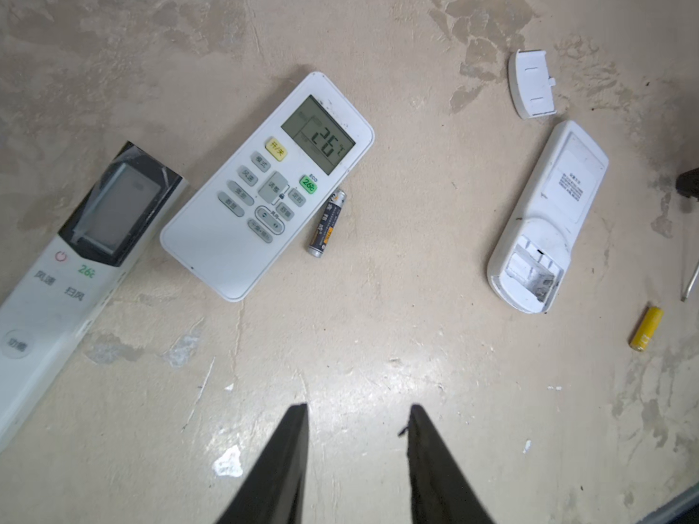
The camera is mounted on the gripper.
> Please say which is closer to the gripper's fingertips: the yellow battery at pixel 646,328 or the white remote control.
The white remote control.
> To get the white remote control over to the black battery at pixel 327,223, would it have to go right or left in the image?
Left.
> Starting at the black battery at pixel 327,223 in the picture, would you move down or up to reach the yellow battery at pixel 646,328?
Down.
